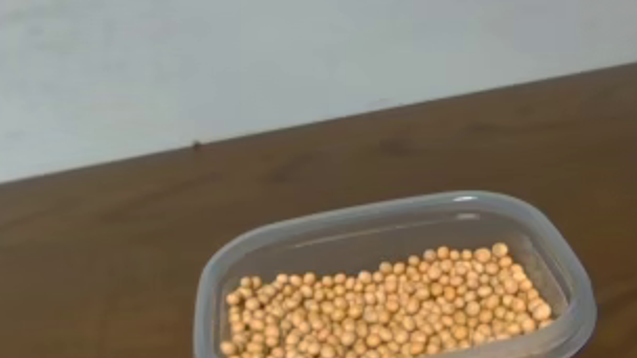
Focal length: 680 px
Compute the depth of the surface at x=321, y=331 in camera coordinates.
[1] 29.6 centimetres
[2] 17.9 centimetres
[1]

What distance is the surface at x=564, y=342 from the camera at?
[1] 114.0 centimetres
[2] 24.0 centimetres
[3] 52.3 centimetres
[2]

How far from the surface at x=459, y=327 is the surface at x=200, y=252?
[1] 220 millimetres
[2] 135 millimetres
[1]

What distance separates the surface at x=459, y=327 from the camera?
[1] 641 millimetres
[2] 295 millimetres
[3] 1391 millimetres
[2]

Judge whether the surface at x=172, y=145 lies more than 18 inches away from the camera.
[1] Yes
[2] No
[1]

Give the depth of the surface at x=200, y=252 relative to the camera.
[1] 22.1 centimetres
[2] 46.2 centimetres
[2]

